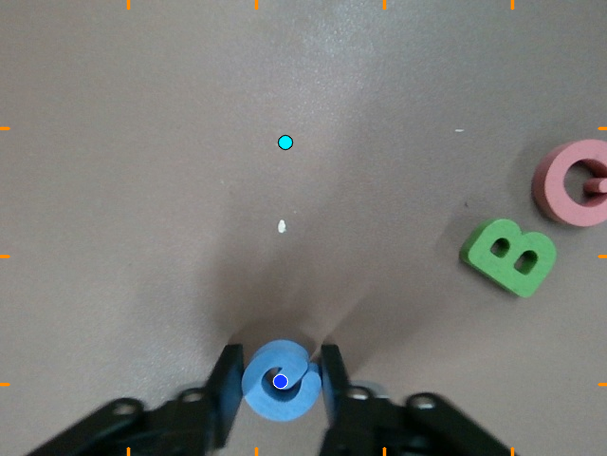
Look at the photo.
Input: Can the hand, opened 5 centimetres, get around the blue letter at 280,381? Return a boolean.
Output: True
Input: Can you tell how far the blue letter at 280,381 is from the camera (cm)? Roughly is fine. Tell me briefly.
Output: Close to 15 centimetres.
